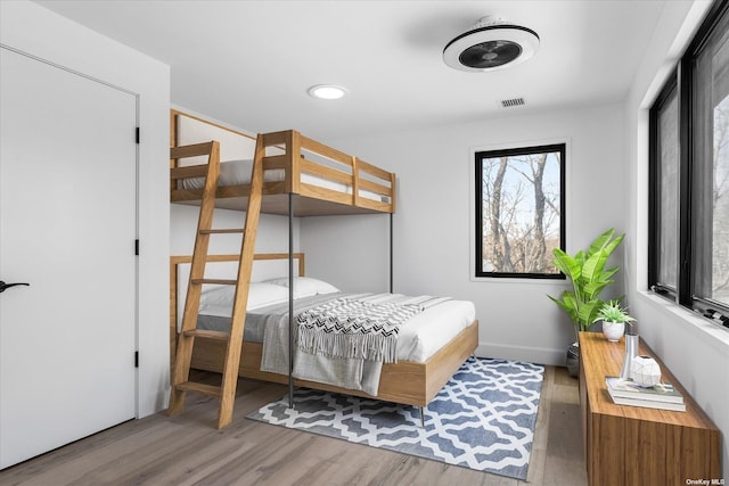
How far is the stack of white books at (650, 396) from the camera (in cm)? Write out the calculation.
Opposite edges: (606, 389), (683, 398)
True size: about 29.5 cm
Size in the image = sqrt((683 - 606)^2 + (398 - 389)^2) = 78 px
Focal length: about 440 px
Depth = focal length * true size / size in the image = 440 * 29.5 / 78 = 166.4 cm
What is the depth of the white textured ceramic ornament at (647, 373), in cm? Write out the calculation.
Opposite edges: (645, 356), (645, 387)
True size: about 12.6 cm
Size in the image = 387 - 356 = 31 px
Depth = focal length * true size / size in the image = 440 * 12.6 / 31 = 178.8 cm
